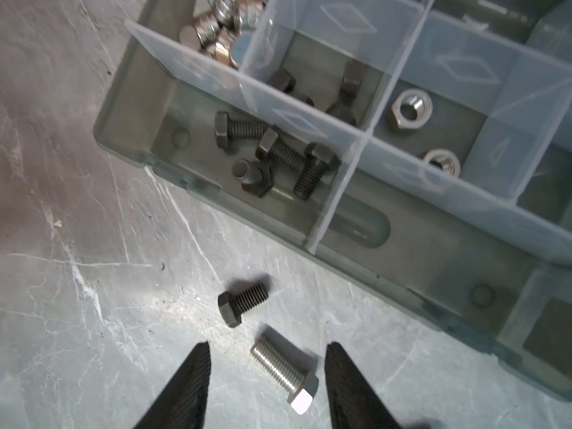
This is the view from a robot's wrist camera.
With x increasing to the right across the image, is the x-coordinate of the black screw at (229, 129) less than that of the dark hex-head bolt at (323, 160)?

yes

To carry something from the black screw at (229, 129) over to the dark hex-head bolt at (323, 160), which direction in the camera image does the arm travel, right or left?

right

